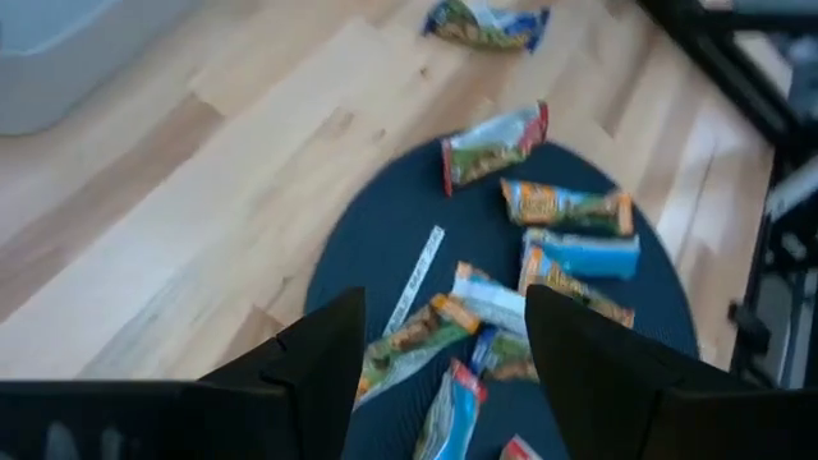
Q: Is the white label strip seen at (x=436, y=237) within a radius of 52cm around the gripper fingertips? (Y/N)
A: Y.
